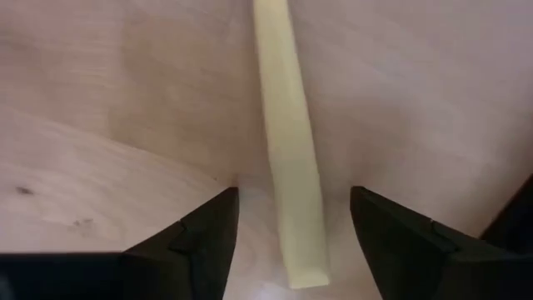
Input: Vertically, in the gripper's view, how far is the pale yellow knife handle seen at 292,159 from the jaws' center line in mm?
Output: up by 16 mm
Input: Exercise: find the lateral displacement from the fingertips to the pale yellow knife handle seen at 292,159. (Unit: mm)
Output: left by 1 mm
